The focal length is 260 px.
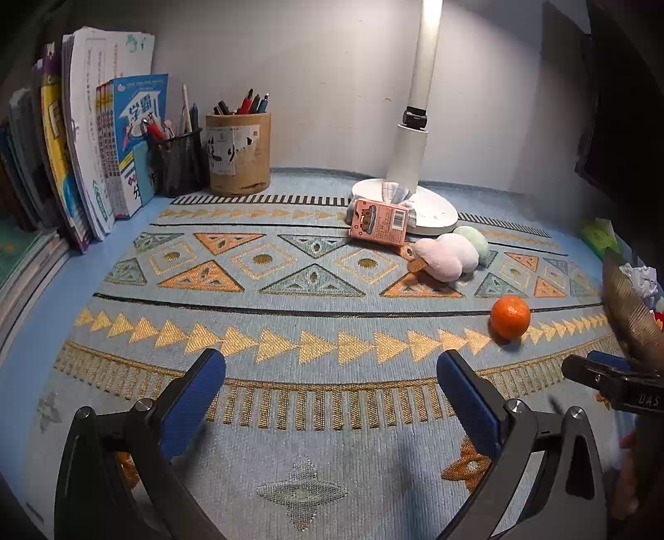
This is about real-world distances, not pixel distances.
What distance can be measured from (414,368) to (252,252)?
181 mm

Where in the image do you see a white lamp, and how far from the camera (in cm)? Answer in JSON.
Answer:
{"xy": [409, 158], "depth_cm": 32.5}

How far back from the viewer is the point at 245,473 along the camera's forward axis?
10.0 cm

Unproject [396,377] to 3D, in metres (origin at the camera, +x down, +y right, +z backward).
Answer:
(0.066, 0.045, -0.156)

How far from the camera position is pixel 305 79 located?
30.8 cm

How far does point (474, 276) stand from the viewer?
248mm

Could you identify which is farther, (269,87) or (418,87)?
(269,87)

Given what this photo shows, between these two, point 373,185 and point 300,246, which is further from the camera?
point 373,185

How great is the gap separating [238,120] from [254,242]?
0.17 m

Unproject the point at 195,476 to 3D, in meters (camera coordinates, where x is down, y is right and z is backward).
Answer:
(0.108, -0.072, -0.092)

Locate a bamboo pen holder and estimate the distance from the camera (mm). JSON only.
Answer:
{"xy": [239, 154], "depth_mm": 301}

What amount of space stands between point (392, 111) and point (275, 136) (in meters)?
0.20

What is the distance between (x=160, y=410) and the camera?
0.198 feet

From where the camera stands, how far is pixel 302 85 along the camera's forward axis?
31.5 centimetres

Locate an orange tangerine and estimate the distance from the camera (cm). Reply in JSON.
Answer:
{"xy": [511, 317], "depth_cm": 16.8}

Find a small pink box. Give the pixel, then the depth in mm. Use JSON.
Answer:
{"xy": [379, 220], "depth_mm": 255}

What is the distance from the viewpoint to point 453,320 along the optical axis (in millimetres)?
196

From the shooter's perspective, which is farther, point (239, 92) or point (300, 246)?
point (239, 92)

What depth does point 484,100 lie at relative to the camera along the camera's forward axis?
310mm

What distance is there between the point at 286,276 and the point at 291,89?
31.1cm

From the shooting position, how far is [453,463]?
0.354ft

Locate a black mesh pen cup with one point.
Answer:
(179,160)
